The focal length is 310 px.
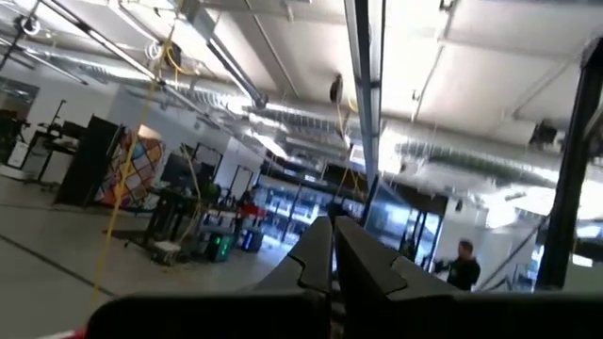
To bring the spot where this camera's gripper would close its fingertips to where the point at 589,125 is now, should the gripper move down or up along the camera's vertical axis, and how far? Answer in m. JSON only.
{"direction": "up", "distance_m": 0.123}

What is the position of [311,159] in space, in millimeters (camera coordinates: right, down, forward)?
(133, -229, 5388)

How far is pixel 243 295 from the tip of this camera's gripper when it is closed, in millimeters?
76

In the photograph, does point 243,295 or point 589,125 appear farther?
point 589,125

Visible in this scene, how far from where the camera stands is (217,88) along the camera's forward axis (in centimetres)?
472.1

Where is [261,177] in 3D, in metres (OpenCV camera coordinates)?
(-0.750, 0.087, 5.412)

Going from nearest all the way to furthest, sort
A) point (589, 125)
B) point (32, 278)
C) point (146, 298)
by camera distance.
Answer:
1. point (146, 298)
2. point (589, 125)
3. point (32, 278)

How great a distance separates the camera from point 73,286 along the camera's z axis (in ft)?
9.104

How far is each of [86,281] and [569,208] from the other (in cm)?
367.4

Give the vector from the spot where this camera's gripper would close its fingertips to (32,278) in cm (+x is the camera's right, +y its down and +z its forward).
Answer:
(-241.9, 92.0, 256.9)

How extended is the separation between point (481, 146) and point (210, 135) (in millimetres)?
4203

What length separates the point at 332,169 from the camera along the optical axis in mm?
5351

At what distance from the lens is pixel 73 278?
9.613 feet

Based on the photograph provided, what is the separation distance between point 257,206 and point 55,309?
127.65 inches

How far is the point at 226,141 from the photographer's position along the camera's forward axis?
5.424m

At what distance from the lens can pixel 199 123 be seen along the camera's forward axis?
536.3cm

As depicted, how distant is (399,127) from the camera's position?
392.2cm

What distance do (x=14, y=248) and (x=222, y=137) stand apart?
310.3cm

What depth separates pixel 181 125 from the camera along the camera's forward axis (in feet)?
17.477

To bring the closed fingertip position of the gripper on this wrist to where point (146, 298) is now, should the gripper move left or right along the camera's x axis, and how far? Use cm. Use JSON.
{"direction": "left", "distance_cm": 2.9}

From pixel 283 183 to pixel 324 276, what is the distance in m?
5.349

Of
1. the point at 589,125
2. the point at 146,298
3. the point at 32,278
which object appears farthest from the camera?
the point at 32,278

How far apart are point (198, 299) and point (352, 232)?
60mm

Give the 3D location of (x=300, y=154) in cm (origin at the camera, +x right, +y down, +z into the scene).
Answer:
(-6.6, -31.1, 537.0)

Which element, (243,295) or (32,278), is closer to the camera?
(243,295)

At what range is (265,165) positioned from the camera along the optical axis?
5.430 m
